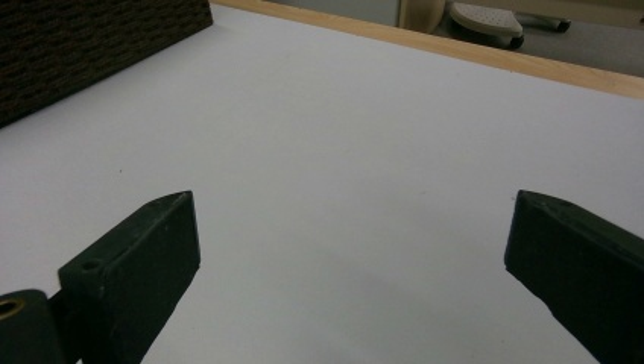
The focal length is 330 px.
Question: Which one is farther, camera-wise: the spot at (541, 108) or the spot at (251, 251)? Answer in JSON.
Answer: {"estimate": "spot at (541, 108)"}

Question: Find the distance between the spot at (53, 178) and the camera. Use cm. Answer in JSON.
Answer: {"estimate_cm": 28.8}

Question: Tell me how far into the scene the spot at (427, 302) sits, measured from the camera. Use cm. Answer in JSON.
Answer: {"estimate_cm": 19.5}

